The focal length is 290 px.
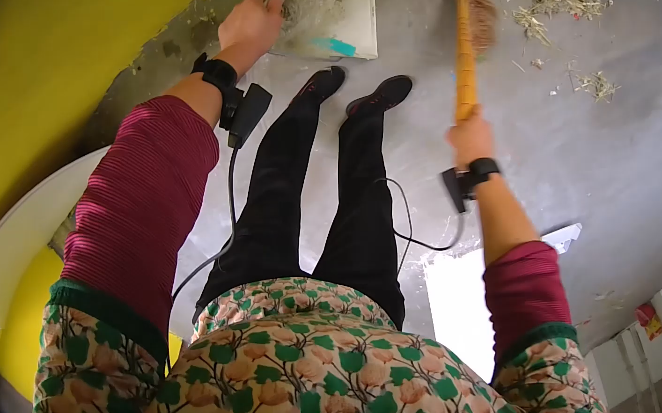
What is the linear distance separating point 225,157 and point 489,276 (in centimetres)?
107.4

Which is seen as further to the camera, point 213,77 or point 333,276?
point 333,276

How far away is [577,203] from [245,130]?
1549mm

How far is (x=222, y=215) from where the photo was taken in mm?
1333

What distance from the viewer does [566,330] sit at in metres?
0.18

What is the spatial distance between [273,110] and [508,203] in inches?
33.50

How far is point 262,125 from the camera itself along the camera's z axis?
994 mm

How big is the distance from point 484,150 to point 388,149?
631 mm

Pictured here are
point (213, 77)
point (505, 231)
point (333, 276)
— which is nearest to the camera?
point (213, 77)

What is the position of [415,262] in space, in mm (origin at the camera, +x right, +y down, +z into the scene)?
(436, 301, 1456)

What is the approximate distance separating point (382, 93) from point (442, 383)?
82.7 cm

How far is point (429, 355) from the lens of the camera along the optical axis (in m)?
0.19

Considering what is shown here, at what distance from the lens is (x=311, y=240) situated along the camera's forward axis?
4.210 feet

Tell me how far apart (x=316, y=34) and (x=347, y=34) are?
3.65 inches

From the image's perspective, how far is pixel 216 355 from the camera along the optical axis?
162 millimetres

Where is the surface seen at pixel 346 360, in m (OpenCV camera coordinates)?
(0.007, 0.108, 0.182)

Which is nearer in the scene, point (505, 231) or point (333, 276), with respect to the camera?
point (505, 231)

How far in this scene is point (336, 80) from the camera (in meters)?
0.81

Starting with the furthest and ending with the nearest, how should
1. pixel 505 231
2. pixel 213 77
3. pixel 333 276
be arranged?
pixel 333 276
pixel 505 231
pixel 213 77

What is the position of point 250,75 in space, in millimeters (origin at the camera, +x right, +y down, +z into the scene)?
(-277, -417, 845)

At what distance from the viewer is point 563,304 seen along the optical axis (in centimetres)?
20.4

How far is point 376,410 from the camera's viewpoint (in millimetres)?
142

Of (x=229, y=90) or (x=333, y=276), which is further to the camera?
(x=333, y=276)
